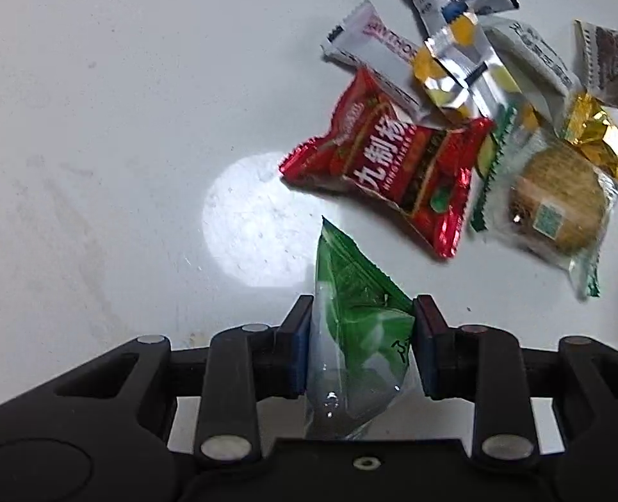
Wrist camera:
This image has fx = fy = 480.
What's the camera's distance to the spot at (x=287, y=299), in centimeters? The spot at (x=287, y=299) sits about 21.3cm away.
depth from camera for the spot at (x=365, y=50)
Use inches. Looks like 8.4in.
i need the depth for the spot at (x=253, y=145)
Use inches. 8.7in, roughly.
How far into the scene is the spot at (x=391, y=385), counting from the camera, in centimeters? Looks like 13.1cm.
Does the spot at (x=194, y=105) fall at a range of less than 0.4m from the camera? yep
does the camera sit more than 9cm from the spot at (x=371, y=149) yep
